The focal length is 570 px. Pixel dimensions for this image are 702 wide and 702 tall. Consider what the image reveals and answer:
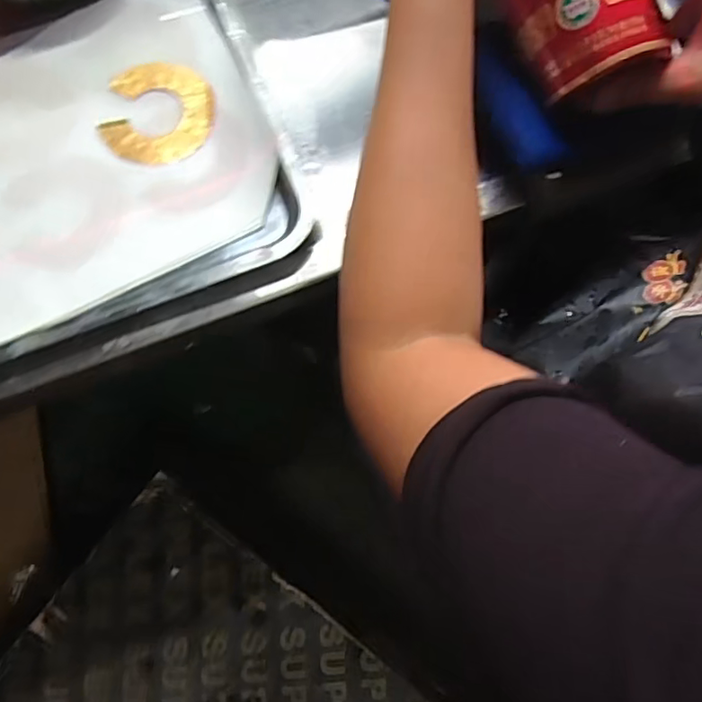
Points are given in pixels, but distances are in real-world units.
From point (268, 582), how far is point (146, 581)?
0.143m

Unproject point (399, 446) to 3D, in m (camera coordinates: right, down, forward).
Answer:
(0.020, 0.039, 0.237)

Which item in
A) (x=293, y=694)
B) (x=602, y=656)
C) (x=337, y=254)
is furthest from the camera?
(x=293, y=694)

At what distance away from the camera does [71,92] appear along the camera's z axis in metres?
0.430

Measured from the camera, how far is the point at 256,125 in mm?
399

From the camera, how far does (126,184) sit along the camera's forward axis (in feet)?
1.328

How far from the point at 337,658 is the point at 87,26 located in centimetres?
66.0

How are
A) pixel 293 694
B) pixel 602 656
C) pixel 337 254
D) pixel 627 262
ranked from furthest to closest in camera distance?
1. pixel 293 694
2. pixel 627 262
3. pixel 337 254
4. pixel 602 656

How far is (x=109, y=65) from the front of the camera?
429mm

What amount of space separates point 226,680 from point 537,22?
0.693m

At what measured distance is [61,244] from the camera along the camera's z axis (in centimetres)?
39.4

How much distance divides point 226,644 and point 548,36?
665mm

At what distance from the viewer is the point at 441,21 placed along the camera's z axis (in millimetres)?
280

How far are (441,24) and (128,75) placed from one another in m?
0.260

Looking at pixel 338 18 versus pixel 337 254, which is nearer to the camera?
pixel 337 254

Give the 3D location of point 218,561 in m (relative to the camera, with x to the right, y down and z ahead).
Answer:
(-0.158, 0.250, 0.680)

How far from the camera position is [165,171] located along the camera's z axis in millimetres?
404

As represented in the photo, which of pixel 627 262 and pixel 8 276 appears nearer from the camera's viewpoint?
pixel 8 276

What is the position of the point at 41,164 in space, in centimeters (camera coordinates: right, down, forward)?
(-22.3, -13.5, 41.1)

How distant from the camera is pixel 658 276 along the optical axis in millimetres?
345

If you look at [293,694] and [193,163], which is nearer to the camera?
[193,163]

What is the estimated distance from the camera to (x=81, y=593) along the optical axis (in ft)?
2.200

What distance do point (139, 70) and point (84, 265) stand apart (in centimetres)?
15.5
